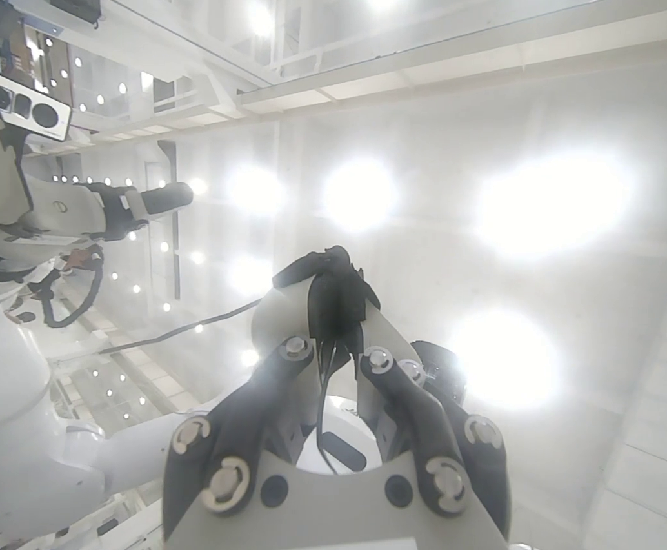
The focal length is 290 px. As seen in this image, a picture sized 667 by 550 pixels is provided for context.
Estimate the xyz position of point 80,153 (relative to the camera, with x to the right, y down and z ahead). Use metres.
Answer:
(-5.539, -2.636, 6.653)

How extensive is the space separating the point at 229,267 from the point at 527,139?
4.984m

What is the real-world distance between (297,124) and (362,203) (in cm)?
172.8

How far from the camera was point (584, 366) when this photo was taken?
380.5 centimetres

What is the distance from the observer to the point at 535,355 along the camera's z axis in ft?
13.051

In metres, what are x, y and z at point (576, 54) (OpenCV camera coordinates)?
(2.570, -2.314, 3.034)

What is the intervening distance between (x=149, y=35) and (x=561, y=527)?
9.542 metres

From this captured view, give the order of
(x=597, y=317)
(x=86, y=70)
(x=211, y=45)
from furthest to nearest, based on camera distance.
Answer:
(x=86, y=70) > (x=211, y=45) > (x=597, y=317)

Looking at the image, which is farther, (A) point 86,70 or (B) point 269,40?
(A) point 86,70

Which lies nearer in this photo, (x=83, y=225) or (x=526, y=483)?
(x=83, y=225)

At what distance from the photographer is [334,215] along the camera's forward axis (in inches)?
183.52

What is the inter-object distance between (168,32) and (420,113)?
3889 millimetres

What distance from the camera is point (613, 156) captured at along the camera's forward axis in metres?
3.315

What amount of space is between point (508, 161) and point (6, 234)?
177.69 inches

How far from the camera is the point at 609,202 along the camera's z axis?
343.3cm

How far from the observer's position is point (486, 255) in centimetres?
401.6

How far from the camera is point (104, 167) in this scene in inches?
260.05

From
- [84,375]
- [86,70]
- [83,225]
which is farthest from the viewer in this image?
[84,375]

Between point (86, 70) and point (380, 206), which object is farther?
point (86, 70)

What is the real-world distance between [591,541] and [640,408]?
2068 mm

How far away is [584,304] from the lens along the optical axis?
145.90 inches

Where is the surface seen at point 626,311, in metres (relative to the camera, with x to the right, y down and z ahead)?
(3.800, 0.476, 3.559)

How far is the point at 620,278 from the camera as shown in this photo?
3.520 metres
